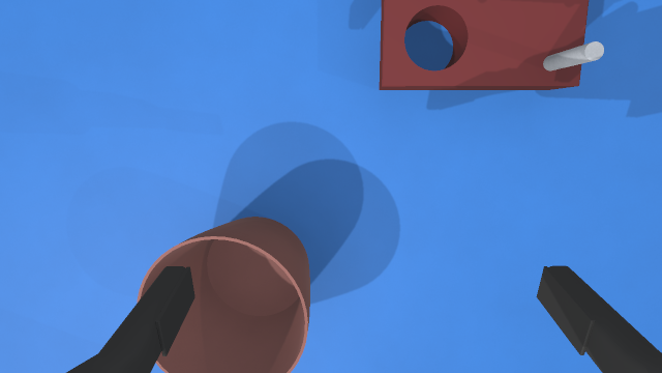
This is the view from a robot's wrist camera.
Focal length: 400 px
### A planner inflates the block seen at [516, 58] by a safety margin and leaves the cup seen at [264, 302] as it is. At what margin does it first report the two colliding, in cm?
8.7 cm

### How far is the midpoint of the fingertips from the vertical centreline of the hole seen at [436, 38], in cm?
8.3 cm

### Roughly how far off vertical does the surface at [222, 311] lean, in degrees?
9 deg

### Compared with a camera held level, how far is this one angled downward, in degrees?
79 deg

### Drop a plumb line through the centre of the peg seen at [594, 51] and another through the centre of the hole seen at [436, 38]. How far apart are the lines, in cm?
5.1 cm

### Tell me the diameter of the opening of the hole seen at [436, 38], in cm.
2.8 cm

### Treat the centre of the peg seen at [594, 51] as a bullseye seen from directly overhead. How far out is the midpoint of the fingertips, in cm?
10.5 cm

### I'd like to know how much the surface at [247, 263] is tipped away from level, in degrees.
0 deg

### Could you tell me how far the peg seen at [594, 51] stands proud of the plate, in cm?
3.3 cm

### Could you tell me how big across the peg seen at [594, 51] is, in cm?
0.7 cm

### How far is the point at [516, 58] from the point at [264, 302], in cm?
18.3 cm

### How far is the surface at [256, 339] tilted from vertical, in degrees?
8 deg

